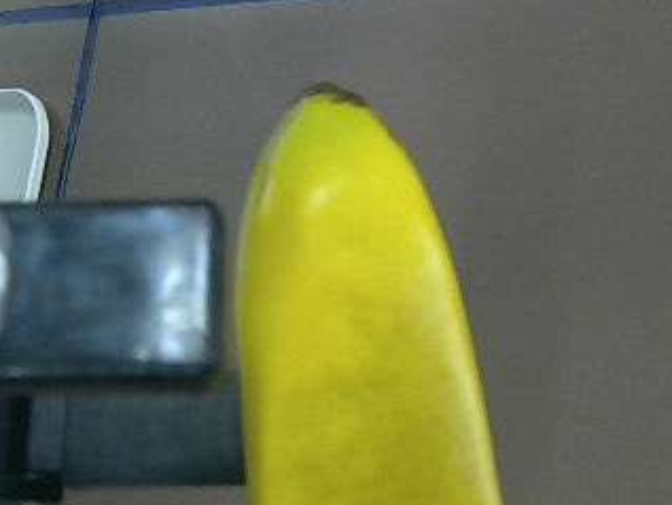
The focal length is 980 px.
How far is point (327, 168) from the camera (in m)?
0.145
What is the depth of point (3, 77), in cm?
66.8
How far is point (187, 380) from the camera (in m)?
0.154
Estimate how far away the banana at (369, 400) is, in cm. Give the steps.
Physical size ≈ 3.3 cm
Edges: (245, 412), (479, 390)
Size in pixels = √((479 - 245)² + (412 - 390)²) = 235 px
Distance from the camera = focal length · physical size / size in pixels = 980 · 3.3 / 235 = 13.8 cm
